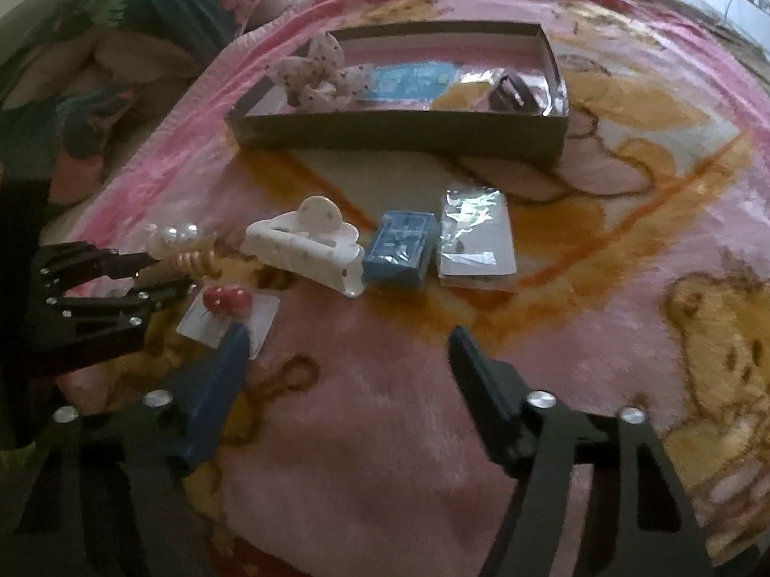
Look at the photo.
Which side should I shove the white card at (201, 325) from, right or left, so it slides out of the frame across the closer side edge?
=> Right.
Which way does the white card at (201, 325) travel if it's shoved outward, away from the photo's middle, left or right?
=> Left.
